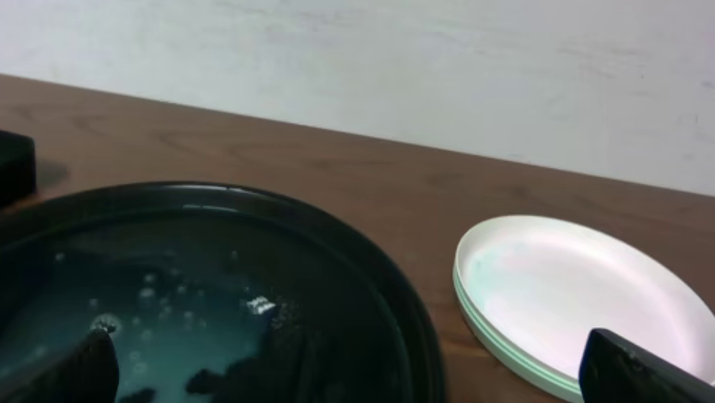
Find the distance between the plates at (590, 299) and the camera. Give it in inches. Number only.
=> 14.9
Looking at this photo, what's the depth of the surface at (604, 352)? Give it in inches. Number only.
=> 3.5
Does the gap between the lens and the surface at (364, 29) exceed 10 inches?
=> yep
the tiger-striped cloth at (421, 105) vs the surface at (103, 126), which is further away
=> not in the image
